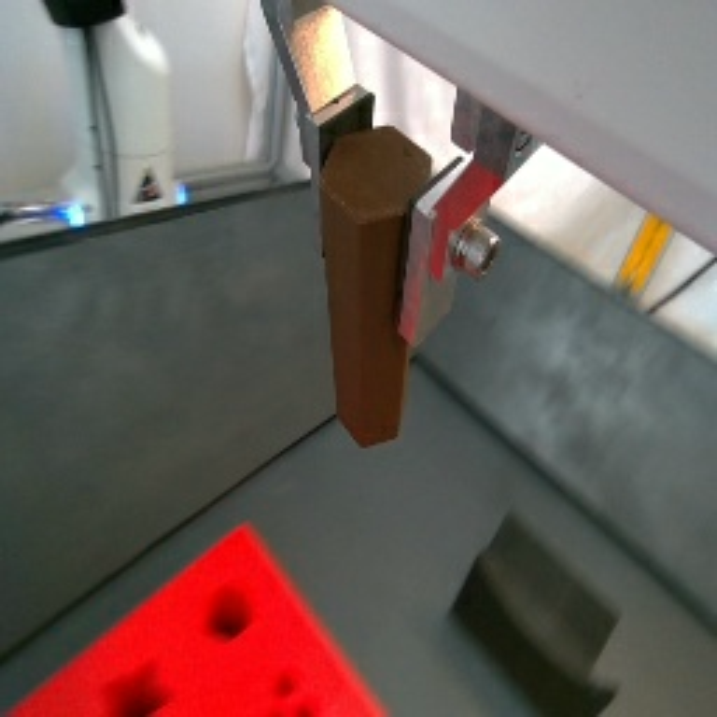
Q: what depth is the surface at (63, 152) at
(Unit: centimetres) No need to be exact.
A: 77cm, roughly.
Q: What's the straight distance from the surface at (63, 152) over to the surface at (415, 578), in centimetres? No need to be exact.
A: About 80cm apart.
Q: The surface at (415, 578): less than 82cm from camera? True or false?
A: True.
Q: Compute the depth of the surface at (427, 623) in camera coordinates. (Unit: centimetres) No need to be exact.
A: 40cm or so.
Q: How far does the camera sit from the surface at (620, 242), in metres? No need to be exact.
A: Depth: 0.63m.
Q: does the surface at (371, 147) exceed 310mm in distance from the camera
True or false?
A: False.
